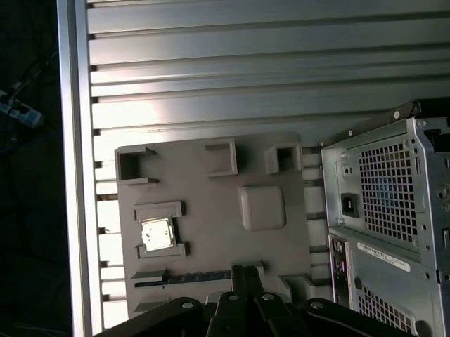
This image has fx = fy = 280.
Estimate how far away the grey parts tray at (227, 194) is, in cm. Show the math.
Real size ~ 21.7 cm
Edges: (121, 231), (305, 215)
Size in the image = sqrt((305 - 121)**2 + (231 - 215)**2) = 185 px
Distance from the camera = focal length * real size / size in the image = 280 * 21.7 / 185 = 32.8 cm
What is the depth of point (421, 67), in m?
0.343
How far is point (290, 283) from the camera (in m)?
0.316
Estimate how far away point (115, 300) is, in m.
0.329
